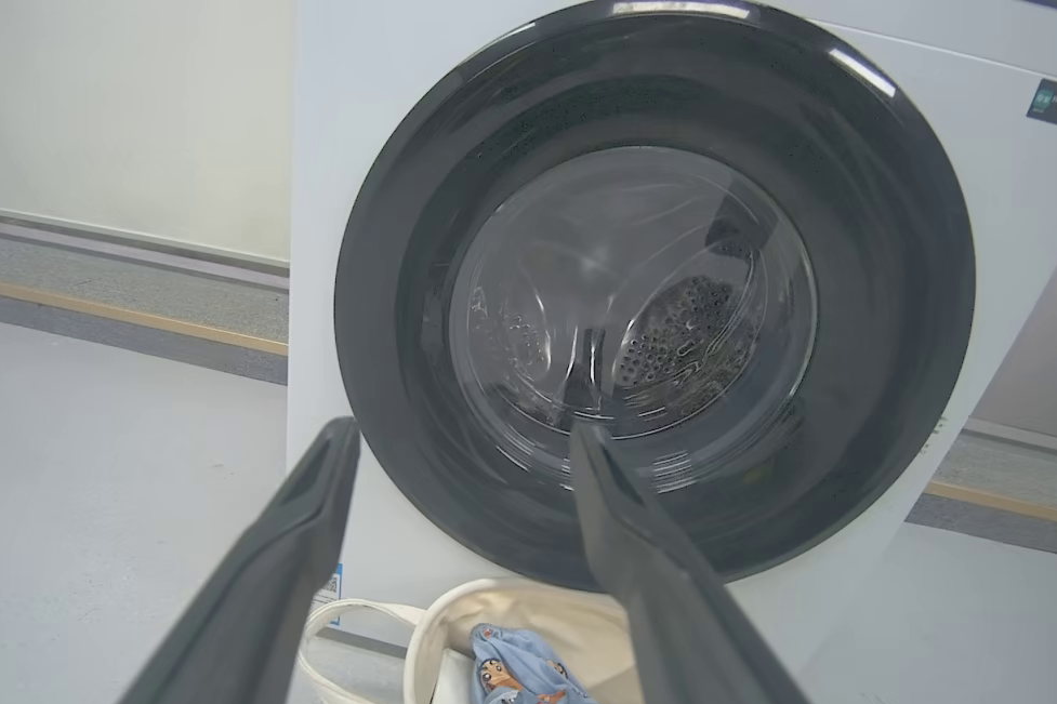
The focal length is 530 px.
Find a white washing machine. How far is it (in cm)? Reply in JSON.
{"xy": [683, 220], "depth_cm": 41.8}
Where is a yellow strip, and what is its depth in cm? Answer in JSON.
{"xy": [10, 288], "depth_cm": 127.5}
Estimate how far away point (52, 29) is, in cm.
125.2
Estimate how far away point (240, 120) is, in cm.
127.2
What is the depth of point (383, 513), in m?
0.58
